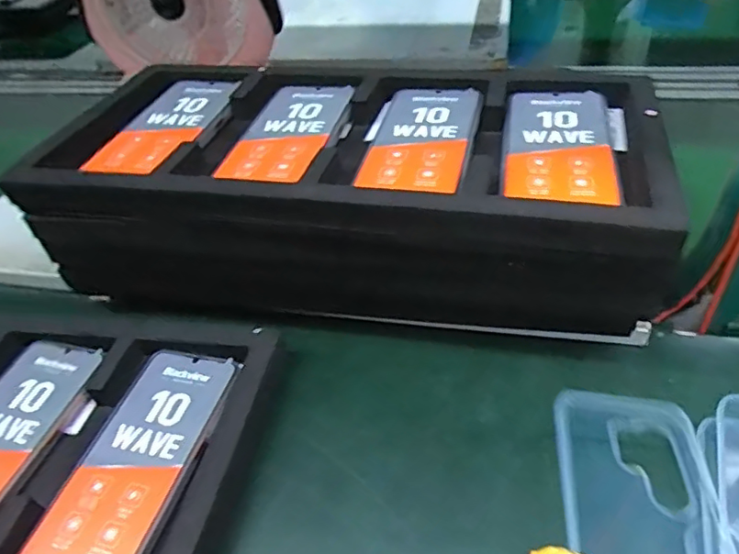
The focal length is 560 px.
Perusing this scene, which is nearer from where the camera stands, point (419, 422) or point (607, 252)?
point (607, 252)

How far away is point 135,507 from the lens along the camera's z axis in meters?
0.38

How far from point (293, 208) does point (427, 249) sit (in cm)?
9.5

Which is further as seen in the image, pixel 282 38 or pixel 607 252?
pixel 282 38

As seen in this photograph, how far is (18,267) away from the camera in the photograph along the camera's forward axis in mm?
587

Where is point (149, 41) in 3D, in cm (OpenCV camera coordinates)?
(-34.7, -37.3, 91.4)

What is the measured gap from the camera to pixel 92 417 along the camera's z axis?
446mm

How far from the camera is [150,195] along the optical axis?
16.36 inches

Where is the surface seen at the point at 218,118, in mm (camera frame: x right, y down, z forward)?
(-137, -144, 523)

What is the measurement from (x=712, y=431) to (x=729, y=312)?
0.11 metres

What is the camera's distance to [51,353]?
481 mm

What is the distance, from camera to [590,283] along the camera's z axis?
0.36 m

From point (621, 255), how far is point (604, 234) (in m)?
0.02

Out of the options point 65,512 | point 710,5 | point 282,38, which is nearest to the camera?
point 65,512

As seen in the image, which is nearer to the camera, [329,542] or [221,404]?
[329,542]

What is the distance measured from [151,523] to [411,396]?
7.59 inches

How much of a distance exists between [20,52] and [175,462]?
1.03 metres

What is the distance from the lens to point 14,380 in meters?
0.46

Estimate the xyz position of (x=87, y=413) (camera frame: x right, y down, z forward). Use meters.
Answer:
(-0.217, 0.105, 0.449)

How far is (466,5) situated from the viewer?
124.6 cm

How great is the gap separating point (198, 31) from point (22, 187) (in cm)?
39.9

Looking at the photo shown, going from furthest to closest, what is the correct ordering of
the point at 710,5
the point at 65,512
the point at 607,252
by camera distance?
the point at 710,5 > the point at 65,512 > the point at 607,252

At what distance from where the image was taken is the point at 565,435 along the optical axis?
331 mm
